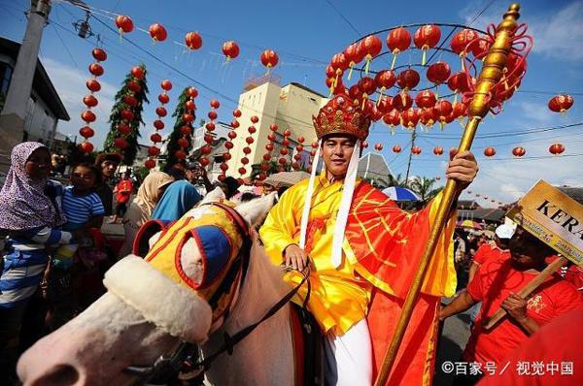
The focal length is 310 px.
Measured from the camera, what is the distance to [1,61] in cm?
1631

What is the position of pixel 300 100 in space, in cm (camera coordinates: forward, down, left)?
(3650, -1079, -107)

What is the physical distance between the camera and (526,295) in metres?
2.31

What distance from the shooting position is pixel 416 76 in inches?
213

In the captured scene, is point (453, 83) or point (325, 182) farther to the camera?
point (453, 83)

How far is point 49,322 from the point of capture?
3223 mm

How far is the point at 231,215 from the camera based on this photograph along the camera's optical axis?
1.16 meters

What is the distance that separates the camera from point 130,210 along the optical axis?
391 cm

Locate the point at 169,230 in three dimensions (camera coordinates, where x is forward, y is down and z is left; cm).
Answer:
(112, 13, 44)

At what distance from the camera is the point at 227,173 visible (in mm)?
38031

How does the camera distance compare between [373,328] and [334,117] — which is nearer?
[373,328]

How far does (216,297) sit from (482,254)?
4.57 meters

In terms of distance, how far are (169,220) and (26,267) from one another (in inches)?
50.2

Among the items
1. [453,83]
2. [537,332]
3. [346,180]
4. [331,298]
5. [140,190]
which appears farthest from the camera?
[453,83]

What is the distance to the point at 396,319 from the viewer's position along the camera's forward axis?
73.7 inches

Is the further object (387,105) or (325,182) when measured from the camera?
(387,105)

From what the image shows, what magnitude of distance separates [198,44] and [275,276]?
31.2 ft

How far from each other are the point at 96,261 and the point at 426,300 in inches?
126

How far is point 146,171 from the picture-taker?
27656 mm

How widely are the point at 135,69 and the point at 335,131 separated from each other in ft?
40.5

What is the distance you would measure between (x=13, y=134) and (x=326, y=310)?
1116 centimetres

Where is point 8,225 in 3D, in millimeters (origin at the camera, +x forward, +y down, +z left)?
(2740, 284, 2472)

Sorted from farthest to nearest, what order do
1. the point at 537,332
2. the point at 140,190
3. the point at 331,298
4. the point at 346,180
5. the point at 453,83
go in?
the point at 453,83, the point at 140,190, the point at 346,180, the point at 331,298, the point at 537,332
